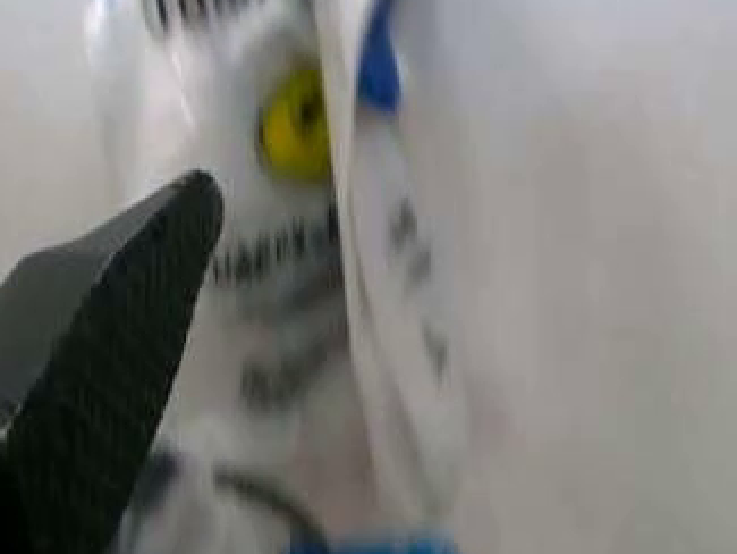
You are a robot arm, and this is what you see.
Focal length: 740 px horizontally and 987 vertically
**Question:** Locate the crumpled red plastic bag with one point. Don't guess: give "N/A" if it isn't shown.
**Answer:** N/A

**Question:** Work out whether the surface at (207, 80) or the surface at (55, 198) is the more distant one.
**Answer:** The surface at (55, 198) is deeper.

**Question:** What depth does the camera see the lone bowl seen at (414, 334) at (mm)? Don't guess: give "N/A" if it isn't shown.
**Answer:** N/A

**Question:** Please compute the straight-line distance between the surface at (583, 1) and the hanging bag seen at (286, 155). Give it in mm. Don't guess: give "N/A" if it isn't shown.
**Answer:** About 216 millimetres apart.

